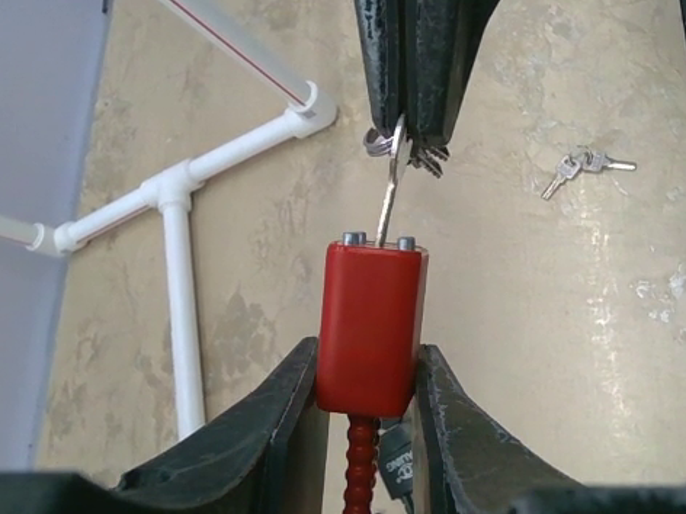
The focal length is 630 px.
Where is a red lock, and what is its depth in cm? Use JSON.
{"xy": [375, 275], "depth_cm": 11.0}
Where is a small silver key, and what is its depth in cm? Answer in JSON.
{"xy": [569, 166], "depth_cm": 51.2}
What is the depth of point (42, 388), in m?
0.730
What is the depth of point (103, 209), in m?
0.707
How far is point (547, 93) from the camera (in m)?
0.539
